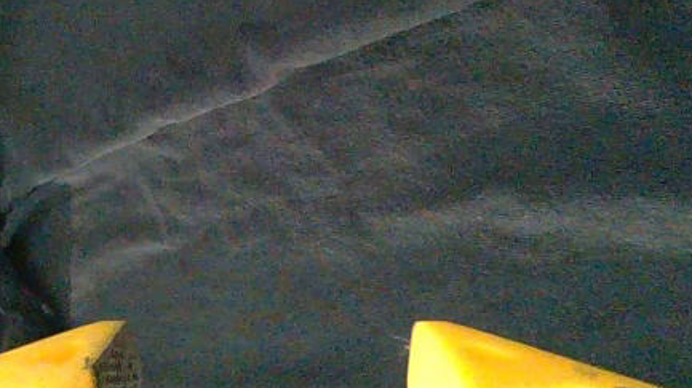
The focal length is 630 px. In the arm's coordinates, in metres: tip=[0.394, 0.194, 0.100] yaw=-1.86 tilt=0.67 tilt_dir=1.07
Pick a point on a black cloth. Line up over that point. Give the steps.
Black cloth: at (291, 43)
Where the gripper would land: (478, 172)
Offset right in the image ~ -0.055 m
Offset up in the image ~ 0.026 m
Image right, in the arm's axes = (cos(yaw), sin(yaw)) = (cos(-1.86), sin(-1.86)) = (-0.285, -0.958)
Image up, in the arm's axes = (-sin(yaw), cos(yaw)) = (0.958, -0.285)
Move = offset right * image right + offset up * image up = -0.055 * (-0.285, -0.958) + 0.026 * (0.958, -0.285) = (0.041, 0.045) m
New position = tip + move = (0.394, 0.194) + (0.041, 0.045) = (0.435, 0.239) m
Length of the move = sqrt(0.041**2 + 0.045**2) = 0.061 m
Lined up before the move (within 0.02 m)? 0.061 >= 0.02, so no
